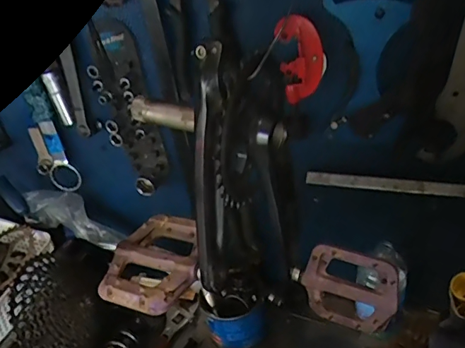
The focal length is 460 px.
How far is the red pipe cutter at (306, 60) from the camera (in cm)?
56.1
